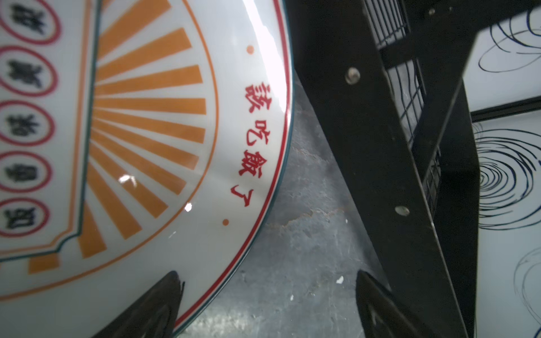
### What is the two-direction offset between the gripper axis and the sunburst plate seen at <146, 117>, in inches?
2.2 in left; 2.7 in up

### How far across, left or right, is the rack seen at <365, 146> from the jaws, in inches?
2.6 in right

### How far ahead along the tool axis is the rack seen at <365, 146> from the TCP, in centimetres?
5.9 cm

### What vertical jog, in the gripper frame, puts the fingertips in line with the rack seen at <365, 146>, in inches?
1.7 in up

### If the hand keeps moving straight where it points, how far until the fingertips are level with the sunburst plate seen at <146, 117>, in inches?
1.2 in

